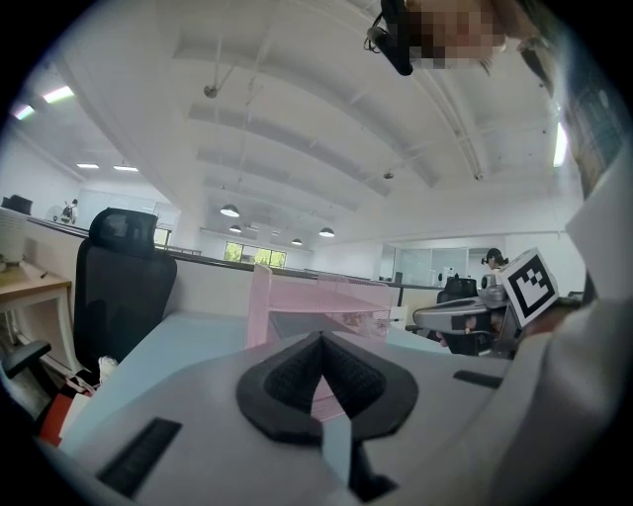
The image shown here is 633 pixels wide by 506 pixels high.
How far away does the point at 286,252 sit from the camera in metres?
5.946

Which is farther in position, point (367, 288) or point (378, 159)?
point (378, 159)

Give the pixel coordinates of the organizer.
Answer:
[325,302]

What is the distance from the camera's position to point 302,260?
19.822 ft

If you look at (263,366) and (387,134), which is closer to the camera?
(263,366)

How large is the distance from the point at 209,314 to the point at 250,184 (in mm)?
4402

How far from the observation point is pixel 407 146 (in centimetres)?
226.1

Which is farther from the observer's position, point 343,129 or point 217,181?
point 217,181

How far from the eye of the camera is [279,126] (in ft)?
7.842

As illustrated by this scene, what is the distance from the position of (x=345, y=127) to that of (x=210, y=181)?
395.3 centimetres

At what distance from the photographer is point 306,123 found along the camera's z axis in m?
2.260

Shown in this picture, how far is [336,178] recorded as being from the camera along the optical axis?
371.3cm

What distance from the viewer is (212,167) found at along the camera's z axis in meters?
3.114

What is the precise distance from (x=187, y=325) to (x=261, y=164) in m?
4.098

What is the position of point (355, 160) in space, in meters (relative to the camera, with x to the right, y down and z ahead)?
(0.840, -2.189, 3.031)

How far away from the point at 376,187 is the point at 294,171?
7.316ft

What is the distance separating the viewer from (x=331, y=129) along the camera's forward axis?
2348 mm

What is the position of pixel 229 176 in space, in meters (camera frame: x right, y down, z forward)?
(-2.471, -2.237, 3.541)
